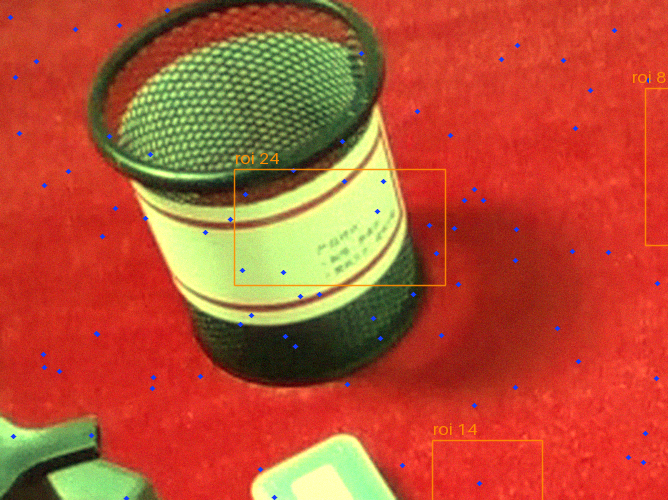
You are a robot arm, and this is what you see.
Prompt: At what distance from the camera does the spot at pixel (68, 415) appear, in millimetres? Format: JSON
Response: {"answer_mm": 512}

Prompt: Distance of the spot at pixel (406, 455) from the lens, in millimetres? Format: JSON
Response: {"answer_mm": 465}

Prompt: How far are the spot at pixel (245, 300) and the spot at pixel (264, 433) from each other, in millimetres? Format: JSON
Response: {"answer_mm": 47}

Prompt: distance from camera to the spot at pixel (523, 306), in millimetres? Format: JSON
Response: {"answer_mm": 501}

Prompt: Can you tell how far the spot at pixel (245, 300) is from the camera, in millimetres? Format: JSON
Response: {"answer_mm": 468}

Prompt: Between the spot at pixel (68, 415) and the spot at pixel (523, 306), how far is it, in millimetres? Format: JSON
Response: {"answer_mm": 156}

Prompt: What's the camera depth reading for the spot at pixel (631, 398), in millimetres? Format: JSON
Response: {"answer_mm": 462}

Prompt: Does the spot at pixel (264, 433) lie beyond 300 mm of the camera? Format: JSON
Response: {"answer": true}

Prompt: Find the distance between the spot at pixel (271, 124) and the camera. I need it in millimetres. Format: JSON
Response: {"answer_mm": 464}

